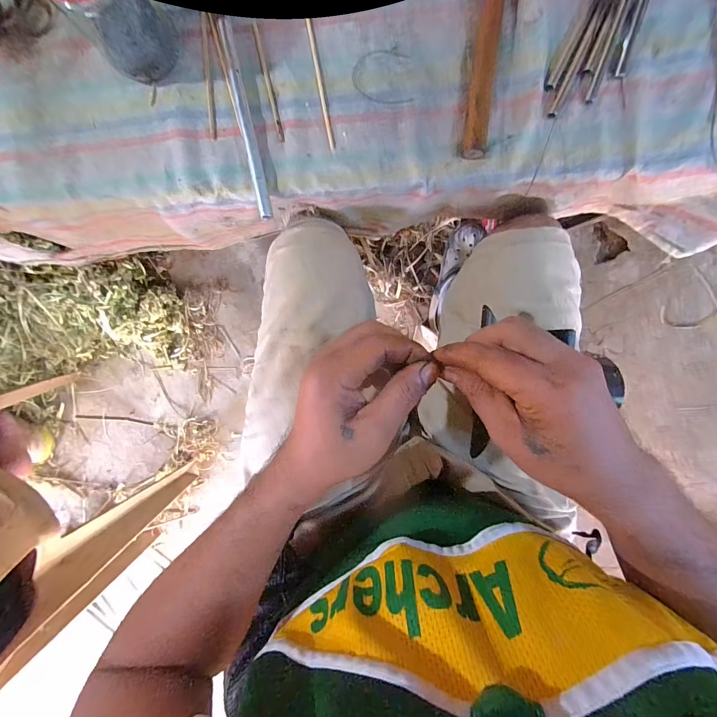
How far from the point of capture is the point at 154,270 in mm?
806

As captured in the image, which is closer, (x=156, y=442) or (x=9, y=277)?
(x=9, y=277)

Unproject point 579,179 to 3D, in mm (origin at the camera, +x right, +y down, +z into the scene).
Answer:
(214, -174, 325)

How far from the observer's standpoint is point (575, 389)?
6.95 inches

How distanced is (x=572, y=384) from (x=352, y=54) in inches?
13.33

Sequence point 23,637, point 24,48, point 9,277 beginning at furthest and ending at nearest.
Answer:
point 9,277, point 23,637, point 24,48

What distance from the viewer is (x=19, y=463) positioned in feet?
2.743

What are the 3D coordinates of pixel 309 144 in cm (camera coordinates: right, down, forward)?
(-4.6, -20.0, 31.3)

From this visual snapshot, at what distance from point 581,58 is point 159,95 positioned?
0.384 metres

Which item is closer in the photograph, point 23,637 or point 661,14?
point 661,14

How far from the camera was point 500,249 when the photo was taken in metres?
0.359

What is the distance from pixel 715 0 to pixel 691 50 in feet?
0.137

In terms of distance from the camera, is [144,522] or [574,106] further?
[144,522]

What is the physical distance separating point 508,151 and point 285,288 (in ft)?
0.835

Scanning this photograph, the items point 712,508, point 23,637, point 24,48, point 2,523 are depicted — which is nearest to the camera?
point 24,48

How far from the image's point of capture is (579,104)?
31.1 centimetres

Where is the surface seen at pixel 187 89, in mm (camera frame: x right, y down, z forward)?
(-155, -245, 304)

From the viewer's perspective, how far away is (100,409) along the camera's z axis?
2.901 ft

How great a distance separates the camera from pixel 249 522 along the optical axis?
0.769 ft

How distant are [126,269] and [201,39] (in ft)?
2.060

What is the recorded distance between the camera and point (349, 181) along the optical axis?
12.49 inches

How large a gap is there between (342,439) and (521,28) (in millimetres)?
393

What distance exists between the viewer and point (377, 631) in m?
0.210
